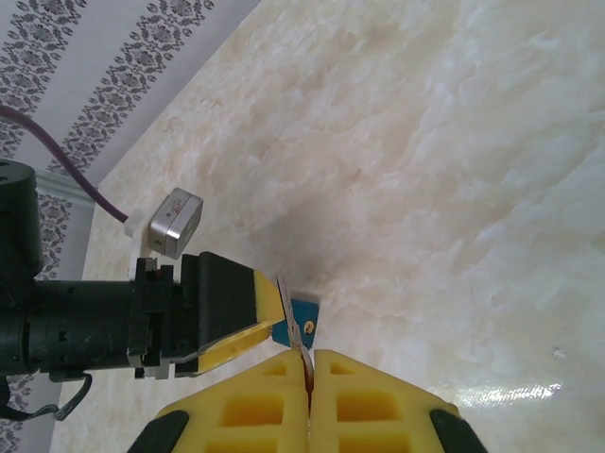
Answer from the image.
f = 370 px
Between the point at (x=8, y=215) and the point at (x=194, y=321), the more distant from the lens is the point at (x=194, y=321).
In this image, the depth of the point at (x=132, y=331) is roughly 20.1 centimeters.
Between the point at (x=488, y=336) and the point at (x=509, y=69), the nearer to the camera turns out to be the point at (x=488, y=336).
